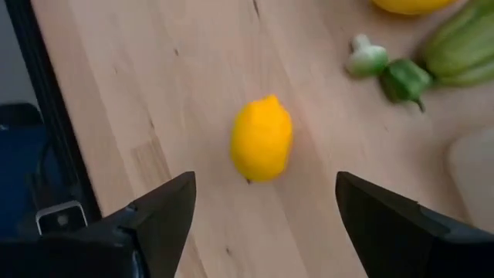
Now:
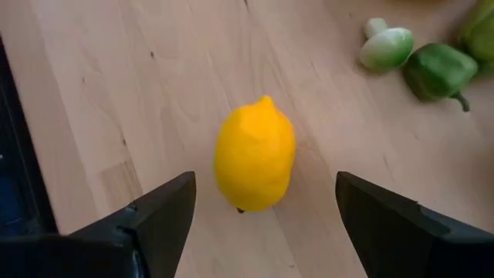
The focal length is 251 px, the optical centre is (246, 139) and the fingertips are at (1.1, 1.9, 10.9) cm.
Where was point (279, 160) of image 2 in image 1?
[280, 146]
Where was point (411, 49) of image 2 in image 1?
[386, 62]
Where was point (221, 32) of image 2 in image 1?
[235, 36]
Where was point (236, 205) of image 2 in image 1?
[246, 178]
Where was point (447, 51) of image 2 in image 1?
[410, 66]
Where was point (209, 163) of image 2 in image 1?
[224, 145]
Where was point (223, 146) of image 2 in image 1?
[237, 134]
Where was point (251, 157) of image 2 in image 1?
[259, 144]
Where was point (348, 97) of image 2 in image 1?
[335, 96]
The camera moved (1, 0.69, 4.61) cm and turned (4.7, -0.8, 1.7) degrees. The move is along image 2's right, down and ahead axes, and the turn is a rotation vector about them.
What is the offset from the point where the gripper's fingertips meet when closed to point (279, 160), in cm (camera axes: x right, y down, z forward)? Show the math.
Match in image 1: (280, 146)
Lens distortion: small
With the camera's turn undone = (280, 146) rotated by (-4.7, 0.8, -1.7) degrees = (284, 166)
Disparity in y = 166 - 160 = 6 px, too small to triangulate
Estimated depth ≈ 13.7 cm
Right of the camera = (x - centre x) × depth / focal length = (279 - 246) × 13.7 / 251 = 1.8 cm
Down from the camera = (y - centre y) × depth / focal length = (160 - 139) × 13.7 / 251 = 1.1 cm
From the fingertips = (right, down, depth) - fingertips = (1.8, 1.1, 13.7) - (1.1, 1.9, 10.9) = (0.7, -0.8, 2.8) cm
Between the fingers? no
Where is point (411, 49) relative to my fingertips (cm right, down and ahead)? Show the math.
Match in image 1: (386, 62)
Lens distortion: small
With the camera's turn undone = (386, 62) rotated by (-4.7, 0.8, -1.7) degrees = (385, 79)
Disparity in y = 79 - 49 = 30 px
Pixels from centre = 79 - 139 = -60 px
Depth = (focal length × move down - pixels from centre × move ahead) / disparity = (251 × 0.69 - (-60) × 4.61) / 30 = (173.19 - (-276.6)) / 30 = 449.79 / 30 = 15.0 cm
Right of the camera ≈ 10.0 cm
Down from the camera ≈ -5.5 cm
From the fingertips = (right, down, depth) - fingertips = (10.0, -5.5, 15.0) - (1.1, 1.9, 10.9) = (8.9, -7.4, 4.1) cm
Between the fingers? no
